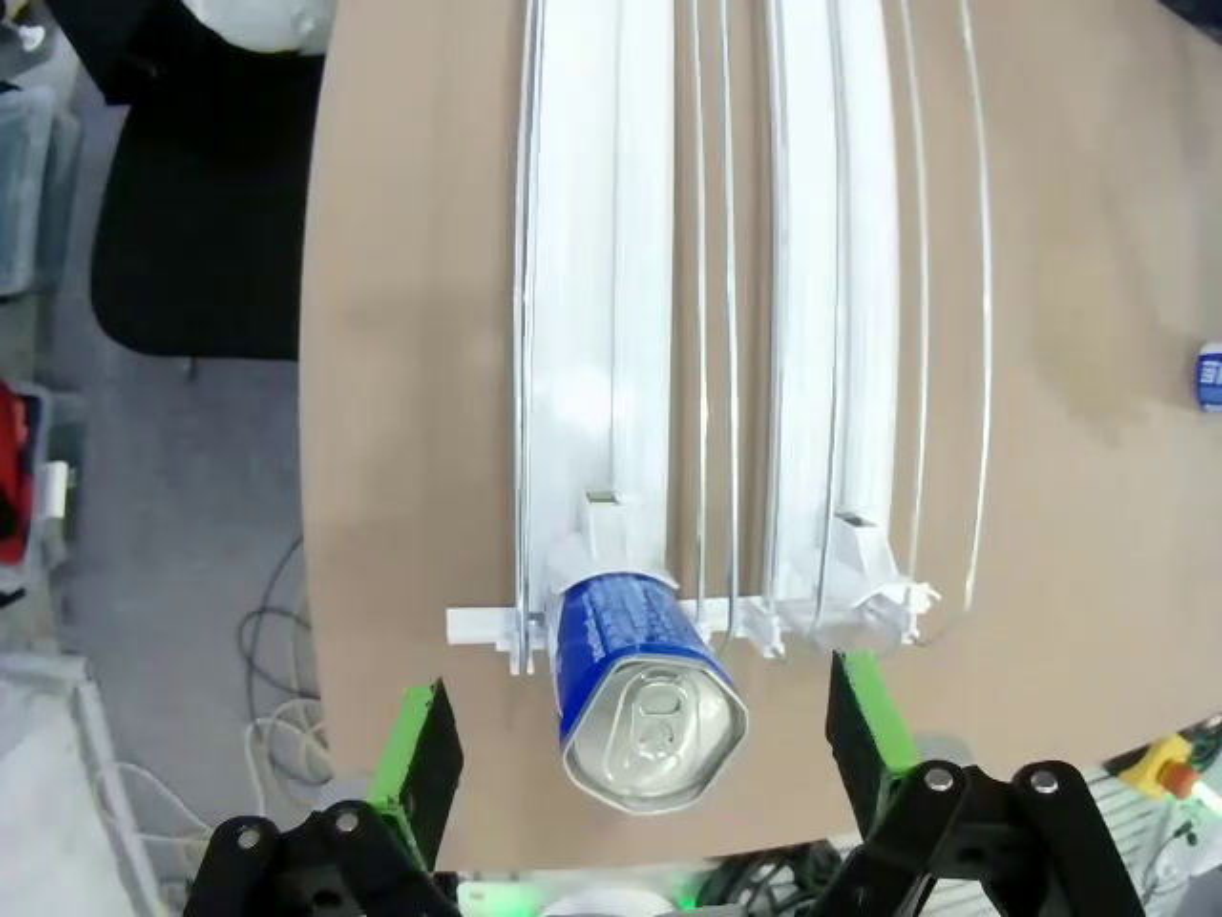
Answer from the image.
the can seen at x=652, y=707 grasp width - 1.9 in
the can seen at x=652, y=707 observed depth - 7.1 in
